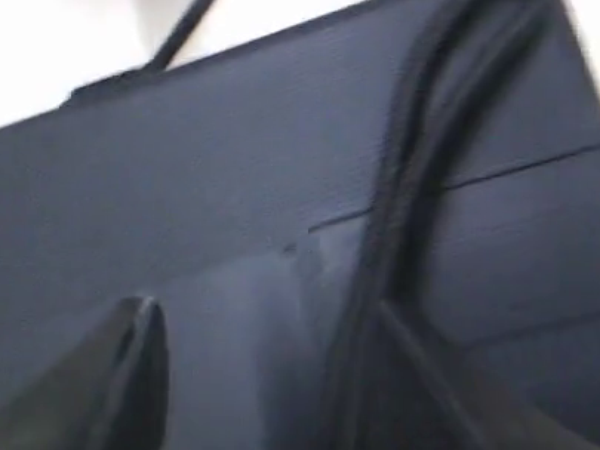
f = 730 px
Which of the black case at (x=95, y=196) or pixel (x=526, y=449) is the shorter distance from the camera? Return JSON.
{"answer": "pixel (x=526, y=449)"}
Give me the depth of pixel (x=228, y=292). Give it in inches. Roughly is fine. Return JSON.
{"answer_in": 8}
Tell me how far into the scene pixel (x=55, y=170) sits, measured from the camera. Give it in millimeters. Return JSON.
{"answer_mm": 215}
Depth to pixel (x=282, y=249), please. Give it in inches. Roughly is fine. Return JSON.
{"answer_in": 8}
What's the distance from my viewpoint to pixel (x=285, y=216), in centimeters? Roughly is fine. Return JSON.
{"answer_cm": 19}
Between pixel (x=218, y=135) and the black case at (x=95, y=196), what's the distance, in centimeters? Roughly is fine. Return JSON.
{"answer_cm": 4}
